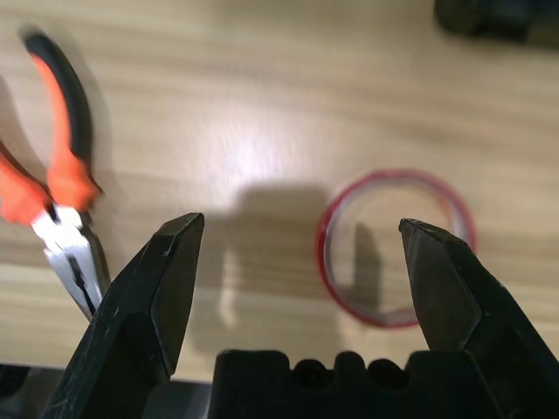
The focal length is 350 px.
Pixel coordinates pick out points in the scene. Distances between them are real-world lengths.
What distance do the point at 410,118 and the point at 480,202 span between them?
68 mm

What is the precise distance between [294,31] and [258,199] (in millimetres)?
102

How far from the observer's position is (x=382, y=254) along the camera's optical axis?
0.685 ft

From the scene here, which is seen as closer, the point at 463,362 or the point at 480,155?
the point at 463,362

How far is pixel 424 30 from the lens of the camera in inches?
8.18

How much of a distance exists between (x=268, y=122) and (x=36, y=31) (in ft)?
0.47

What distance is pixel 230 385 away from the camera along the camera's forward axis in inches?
2.32

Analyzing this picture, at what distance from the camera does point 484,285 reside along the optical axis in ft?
0.28

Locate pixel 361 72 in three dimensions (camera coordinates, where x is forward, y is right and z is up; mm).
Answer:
(207, 53, 81)

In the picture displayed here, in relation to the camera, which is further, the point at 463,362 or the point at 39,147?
the point at 39,147

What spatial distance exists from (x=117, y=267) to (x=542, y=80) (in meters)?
0.28

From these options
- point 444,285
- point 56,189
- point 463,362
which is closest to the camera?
point 463,362

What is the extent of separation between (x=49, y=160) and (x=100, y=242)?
2.17 inches

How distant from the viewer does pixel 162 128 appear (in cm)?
20.1

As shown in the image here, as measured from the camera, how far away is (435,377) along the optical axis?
0.197 feet

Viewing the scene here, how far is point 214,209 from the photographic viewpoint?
0.20 m

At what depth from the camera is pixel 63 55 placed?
194mm

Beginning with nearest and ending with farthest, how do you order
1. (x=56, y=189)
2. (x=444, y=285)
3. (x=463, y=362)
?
(x=463, y=362) → (x=444, y=285) → (x=56, y=189)

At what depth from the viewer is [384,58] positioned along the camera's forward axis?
0.681ft

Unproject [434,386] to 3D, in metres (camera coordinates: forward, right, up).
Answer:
(0.059, 0.028, -0.031)

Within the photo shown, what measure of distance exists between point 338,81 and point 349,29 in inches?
1.26

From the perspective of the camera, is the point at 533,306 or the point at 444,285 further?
the point at 533,306

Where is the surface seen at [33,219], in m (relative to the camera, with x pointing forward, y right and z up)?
(0.186, -0.128, -0.006)
